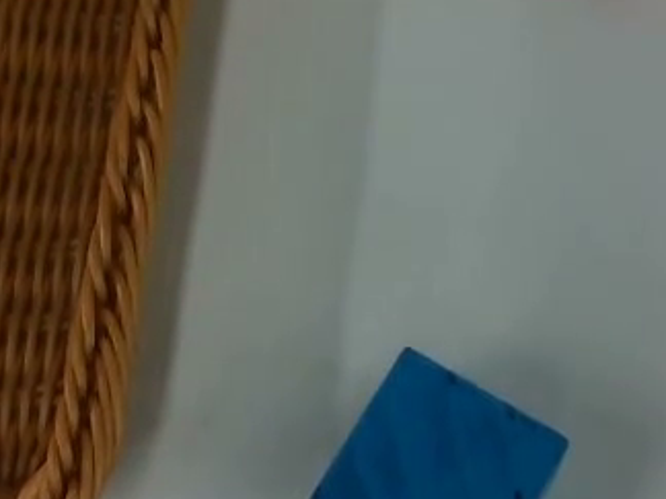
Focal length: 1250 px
How much is the distance from the point at (303, 37) to the blue cube at (442, 477)? Reply in plain English. The 3D distance between the point at (303, 37) and the blue cube at (442, 477) comes to 6.5 in.
Is the blue cube at (442, 477) nearer to the point the photo was taken from than the point at (646, 50)? yes
In the actual world, the point at (196, 382) is how far from the point at (272, 302)? Reply in plain English. The straight-line distance between the point at (196, 382) and the point at (272, 302) is 1.3 in.
How far is the point at (272, 302) from where the picture was taken? Reply in plain English. Along the camera's viewing axis, the point at (272, 302) is 15.1 in out.
Say whether the point at (196, 382) is located less than 30 in from the camera that shot this. yes
Camera distance of the point at (303, 37)? Reply in plain English. From the look of it, the point at (303, 37) is 16.3 in from the camera.
depth from camera for the point at (416, 302)
Reply in plain English. The point at (416, 302) has a depth from the camera of 15.0 in.
